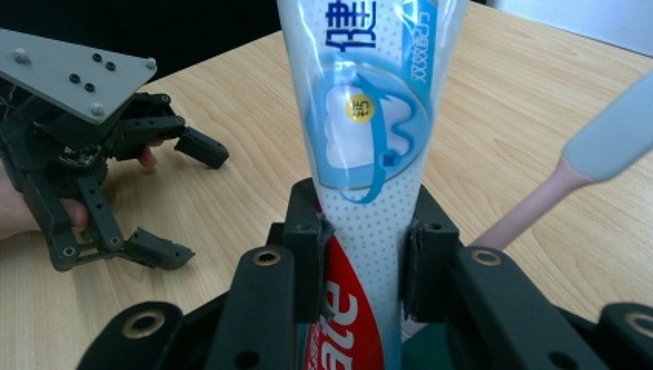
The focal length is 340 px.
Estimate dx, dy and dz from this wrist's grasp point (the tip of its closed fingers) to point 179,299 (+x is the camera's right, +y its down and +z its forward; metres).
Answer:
(-0.104, 0.069, 0.105)

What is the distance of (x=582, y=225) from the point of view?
222 mm

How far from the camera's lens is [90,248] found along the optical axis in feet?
0.65

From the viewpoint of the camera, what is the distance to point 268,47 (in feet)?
1.42

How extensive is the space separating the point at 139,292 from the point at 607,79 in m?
0.44

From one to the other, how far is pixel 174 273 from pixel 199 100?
0.686 feet

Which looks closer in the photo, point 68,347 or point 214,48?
point 68,347

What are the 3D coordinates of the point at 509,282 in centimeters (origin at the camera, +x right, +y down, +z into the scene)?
(3.4, 1.8, 6.3)

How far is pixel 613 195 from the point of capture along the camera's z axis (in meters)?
0.23

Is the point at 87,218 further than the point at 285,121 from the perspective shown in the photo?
No

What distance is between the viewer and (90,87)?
0.567 feet

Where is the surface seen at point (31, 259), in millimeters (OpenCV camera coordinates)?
(-222, 57, 251)

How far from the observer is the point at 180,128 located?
0.884 feet

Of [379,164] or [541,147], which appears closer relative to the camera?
[379,164]

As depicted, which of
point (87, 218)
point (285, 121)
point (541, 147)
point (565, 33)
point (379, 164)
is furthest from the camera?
point (565, 33)

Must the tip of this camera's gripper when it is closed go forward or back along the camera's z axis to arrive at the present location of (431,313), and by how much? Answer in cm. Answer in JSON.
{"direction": "back", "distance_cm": 3.6}

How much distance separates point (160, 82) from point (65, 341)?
29.9 centimetres

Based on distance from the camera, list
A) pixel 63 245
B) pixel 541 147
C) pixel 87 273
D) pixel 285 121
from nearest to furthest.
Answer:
pixel 63 245 → pixel 87 273 → pixel 541 147 → pixel 285 121

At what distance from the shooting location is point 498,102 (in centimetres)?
31.4

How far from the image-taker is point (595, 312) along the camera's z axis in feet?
0.61

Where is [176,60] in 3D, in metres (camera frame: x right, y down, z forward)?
(-0.468, -0.387, 1.043)

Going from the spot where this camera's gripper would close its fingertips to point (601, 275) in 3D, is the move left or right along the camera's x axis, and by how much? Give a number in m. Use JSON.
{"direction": "right", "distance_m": 0.157}

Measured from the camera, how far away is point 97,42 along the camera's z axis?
3.043 feet

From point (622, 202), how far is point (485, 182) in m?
0.09

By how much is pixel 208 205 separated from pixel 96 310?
0.10 meters

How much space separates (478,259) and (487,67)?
345mm

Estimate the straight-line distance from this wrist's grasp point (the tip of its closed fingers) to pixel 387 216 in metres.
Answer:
0.04
